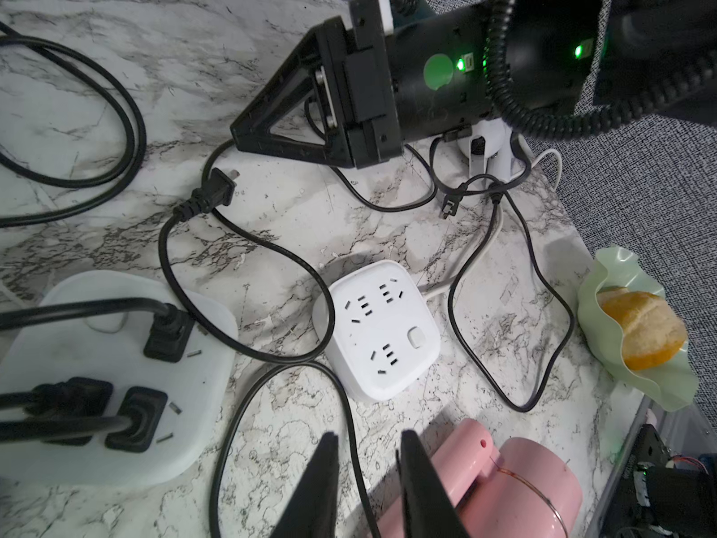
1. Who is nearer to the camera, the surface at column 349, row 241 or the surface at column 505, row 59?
The surface at column 505, row 59
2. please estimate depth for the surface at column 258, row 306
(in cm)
Roughly 23 centimetres
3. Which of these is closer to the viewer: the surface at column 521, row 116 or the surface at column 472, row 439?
The surface at column 521, row 116
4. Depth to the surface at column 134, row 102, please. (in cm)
Roughly 23 centimetres
